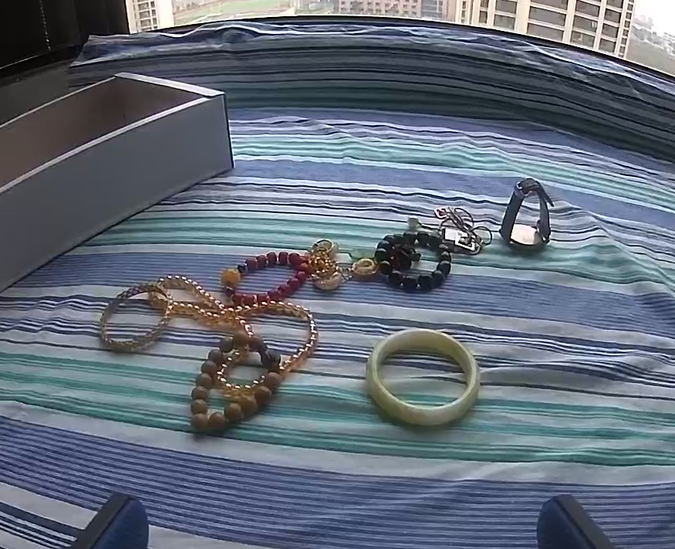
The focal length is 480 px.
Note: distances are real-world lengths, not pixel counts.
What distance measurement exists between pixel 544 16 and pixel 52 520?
104.4 cm

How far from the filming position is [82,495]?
0.804ft

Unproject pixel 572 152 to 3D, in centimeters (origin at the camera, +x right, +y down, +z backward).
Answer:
(35.6, -20.0, -65.3)

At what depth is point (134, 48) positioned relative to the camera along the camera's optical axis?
779 millimetres

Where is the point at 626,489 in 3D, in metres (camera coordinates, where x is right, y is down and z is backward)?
(0.189, 0.131, -0.242)

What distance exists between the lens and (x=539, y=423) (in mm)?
288

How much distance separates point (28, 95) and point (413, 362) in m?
0.98

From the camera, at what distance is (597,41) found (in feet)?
2.55

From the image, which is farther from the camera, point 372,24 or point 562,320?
point 372,24

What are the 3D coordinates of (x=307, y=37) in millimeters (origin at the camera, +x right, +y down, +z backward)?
(-49, -397, -720)

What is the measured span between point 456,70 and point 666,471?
0.66 meters

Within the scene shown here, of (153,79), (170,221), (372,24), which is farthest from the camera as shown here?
(372,24)

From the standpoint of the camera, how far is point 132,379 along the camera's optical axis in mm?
320

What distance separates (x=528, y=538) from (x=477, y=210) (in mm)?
353

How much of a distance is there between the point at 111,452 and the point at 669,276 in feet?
1.78

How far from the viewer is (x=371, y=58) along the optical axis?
721mm

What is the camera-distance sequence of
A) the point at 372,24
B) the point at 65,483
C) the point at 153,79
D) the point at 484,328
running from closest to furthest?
the point at 65,483, the point at 484,328, the point at 153,79, the point at 372,24

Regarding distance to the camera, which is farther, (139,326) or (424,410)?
(139,326)

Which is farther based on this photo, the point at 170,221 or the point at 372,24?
the point at 372,24

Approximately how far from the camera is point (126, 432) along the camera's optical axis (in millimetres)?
283

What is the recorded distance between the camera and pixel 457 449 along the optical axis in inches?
10.83

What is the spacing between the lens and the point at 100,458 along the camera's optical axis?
26.7 cm

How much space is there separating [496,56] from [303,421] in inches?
26.23
